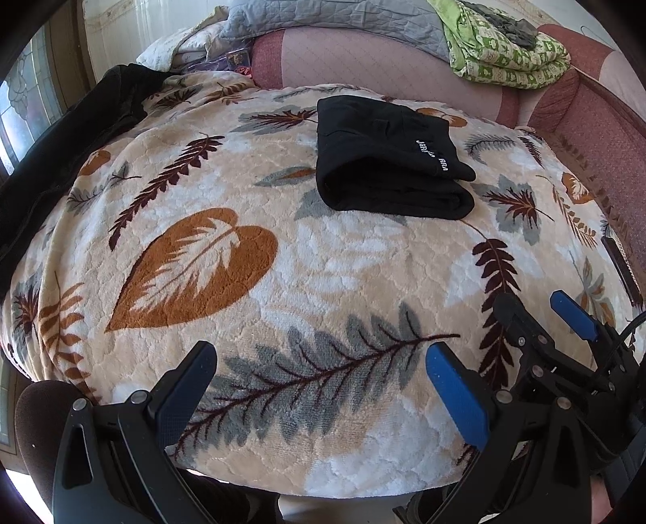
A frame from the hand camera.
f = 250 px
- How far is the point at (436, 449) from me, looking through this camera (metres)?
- Close to 0.119m.
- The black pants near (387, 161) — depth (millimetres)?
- Maybe 196mm.
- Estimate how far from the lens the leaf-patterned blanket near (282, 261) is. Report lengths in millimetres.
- It's 188mm away.
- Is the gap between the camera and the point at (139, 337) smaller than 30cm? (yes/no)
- Yes
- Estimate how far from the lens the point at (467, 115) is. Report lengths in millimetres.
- Its depth is about 464mm.
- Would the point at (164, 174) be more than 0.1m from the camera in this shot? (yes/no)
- Yes
